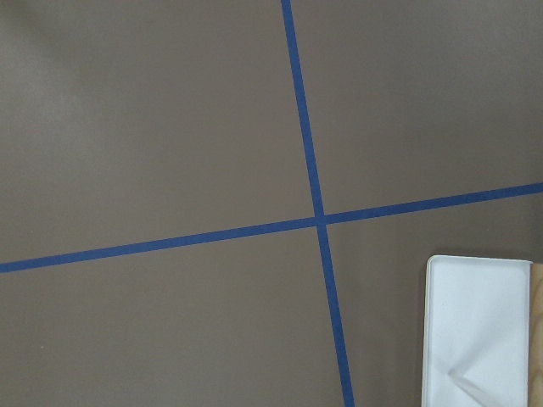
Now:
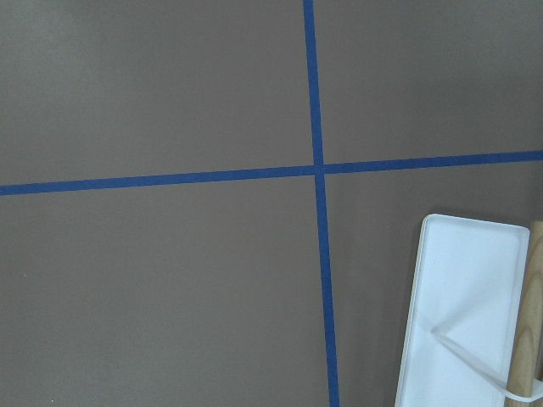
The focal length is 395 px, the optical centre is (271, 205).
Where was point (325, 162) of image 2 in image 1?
[325, 213]
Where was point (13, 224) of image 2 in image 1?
[29, 297]
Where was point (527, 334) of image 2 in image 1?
[540, 378]
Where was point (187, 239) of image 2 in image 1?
[197, 299]
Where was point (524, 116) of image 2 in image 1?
[515, 152]
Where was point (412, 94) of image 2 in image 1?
[403, 141]
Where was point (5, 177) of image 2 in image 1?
[21, 253]
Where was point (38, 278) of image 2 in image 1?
[56, 349]
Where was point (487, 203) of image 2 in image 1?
[489, 239]
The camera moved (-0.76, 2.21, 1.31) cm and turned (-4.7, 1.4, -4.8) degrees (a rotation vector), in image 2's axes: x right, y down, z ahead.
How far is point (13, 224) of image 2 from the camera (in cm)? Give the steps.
Same point in image 1: (29, 297)
Lens distortion: small
Without the rotation = (29, 297) rotated by (4.7, -1.4, 4.8) degrees = (13, 244)
Shift in y = 244 - 224 = 20 px
Pixels from centre = 244 - 205 = 39 px
Depth = (focal length · move down - pixels from centre · move ahead) / shift = (395 · 2.21 - 39 · 1.31) / 20 = (872.95 - 51.09) / 20 = 821.86 / 20 = 41.1 cm
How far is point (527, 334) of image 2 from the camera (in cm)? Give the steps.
Same point in image 1: (540, 378)
Lens distortion: small
Without the rotation = (540, 378) rotated by (4.7, -1.4, 4.8) degrees = (504, 359)
Shift in y = 359 - 334 = 25 px
Pixels from centre = 359 - 205 = 154 px
Depth = (focal length · move down - pixels from centre · move ahead) / shift = (395 · 2.21 - 154 · 1.31) / 25 = (872.95 - 201.74) / 25 = 671.21 / 25 = 26.8 cm
